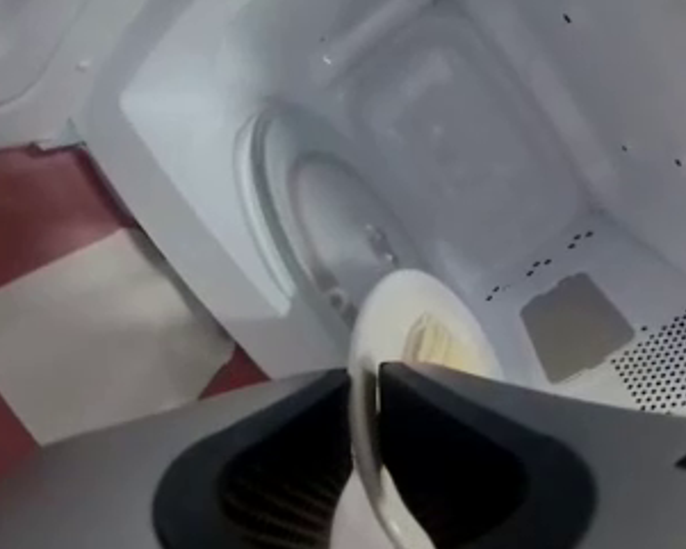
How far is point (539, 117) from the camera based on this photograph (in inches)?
10.95

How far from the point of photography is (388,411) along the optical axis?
0.354 ft

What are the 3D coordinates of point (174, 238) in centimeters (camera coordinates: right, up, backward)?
(-6.5, 1.2, -12.5)

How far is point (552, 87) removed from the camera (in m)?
0.232

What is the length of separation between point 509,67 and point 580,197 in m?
0.156

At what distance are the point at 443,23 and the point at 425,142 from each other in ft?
0.399

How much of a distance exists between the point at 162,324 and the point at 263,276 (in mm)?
51

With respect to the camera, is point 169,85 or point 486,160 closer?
point 169,85

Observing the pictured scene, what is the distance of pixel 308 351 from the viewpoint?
0.141 m

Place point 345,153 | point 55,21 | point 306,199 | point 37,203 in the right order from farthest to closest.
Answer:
point 345,153 > point 306,199 > point 37,203 > point 55,21

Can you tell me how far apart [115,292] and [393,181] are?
0.290 meters

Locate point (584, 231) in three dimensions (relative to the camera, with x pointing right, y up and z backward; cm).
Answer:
(24.9, 3.5, -30.9)

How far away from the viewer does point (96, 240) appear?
127 millimetres

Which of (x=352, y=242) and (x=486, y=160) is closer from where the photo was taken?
(x=352, y=242)

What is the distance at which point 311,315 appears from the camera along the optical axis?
5.54 inches

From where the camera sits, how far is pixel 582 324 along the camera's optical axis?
0.237 meters

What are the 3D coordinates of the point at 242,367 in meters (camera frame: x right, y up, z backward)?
(-0.048, -0.046, -0.164)

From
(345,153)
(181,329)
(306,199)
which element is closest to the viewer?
(181,329)

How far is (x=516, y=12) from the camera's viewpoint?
18.7cm

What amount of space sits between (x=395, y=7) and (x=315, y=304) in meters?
0.265

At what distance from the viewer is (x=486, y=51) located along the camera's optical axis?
0.865 feet

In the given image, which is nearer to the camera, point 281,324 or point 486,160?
point 281,324

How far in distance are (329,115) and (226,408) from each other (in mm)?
298
